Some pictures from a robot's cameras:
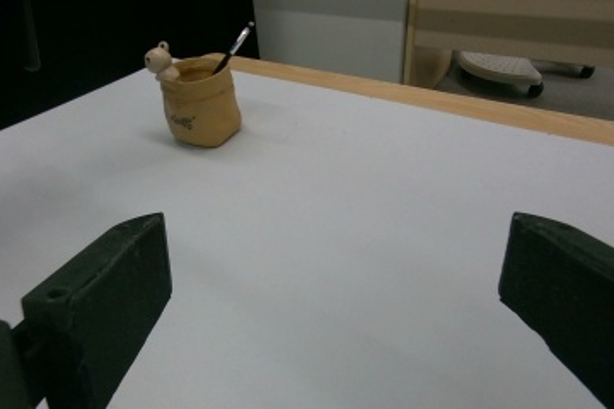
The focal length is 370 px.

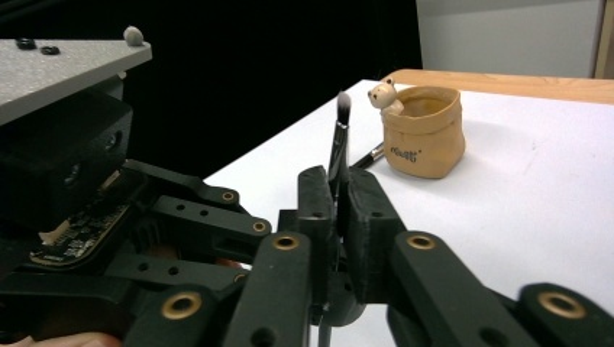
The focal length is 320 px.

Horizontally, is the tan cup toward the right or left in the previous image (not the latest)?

left

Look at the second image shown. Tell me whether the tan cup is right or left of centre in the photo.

right

